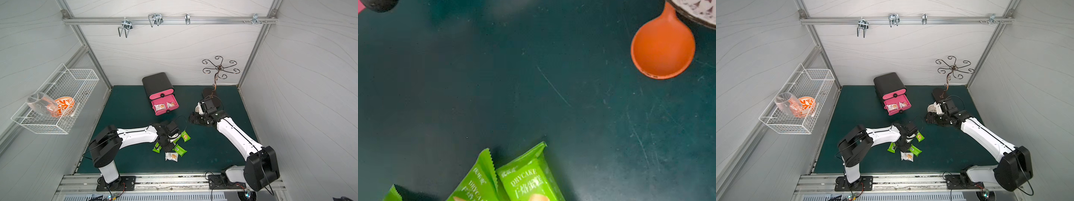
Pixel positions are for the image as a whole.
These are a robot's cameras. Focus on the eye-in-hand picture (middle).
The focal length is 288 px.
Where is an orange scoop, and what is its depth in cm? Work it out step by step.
Location: (663, 48)
Opposite edges: (640, 71), (686, 26)
Size in the image = sqrt((686 - 640)**2 + (71 - 26)**2) = 64 px
Real size ~ 4.5 cm
Distance = focal length * real size / size in the image = 288 * 4.5 / 64 = 20.2 cm
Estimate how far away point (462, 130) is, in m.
0.290
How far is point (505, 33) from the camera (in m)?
0.274
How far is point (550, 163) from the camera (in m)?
0.251
